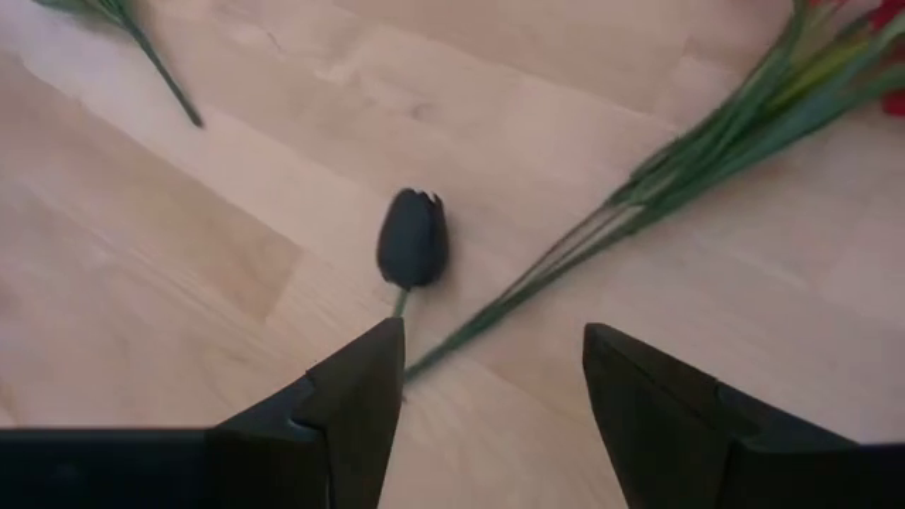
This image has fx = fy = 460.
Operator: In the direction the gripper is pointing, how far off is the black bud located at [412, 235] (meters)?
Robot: In the gripper's forward direction, the gap from the tips to the black bud located at [412, 235] measures 0.101 meters.
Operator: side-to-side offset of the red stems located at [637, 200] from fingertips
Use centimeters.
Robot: The TCP must translate sideways to align with the red stems located at [637, 200], by 7.0 centimeters right.
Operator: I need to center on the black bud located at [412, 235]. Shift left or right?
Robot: In the photo, the black bud located at [412, 235] is found to the left of the gripper.
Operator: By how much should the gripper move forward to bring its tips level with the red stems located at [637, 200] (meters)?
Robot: Moving straight along its axis, the tool tip reaches the level of the red stems located at [637, 200] after 0.102 meters.
